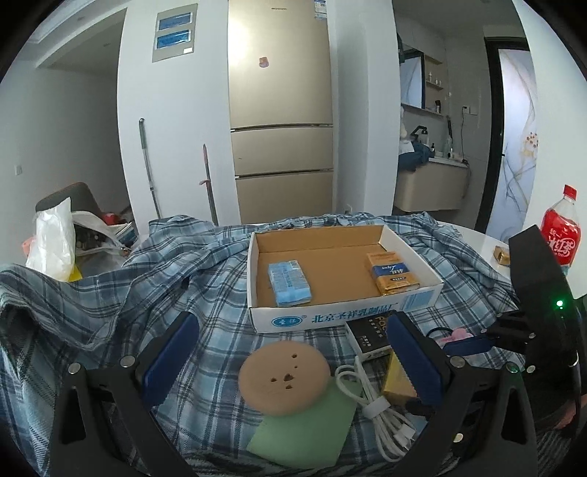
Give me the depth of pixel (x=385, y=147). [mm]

1222

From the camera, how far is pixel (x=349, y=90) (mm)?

1233

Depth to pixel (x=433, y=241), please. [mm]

368

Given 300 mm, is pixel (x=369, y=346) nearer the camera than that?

Yes.

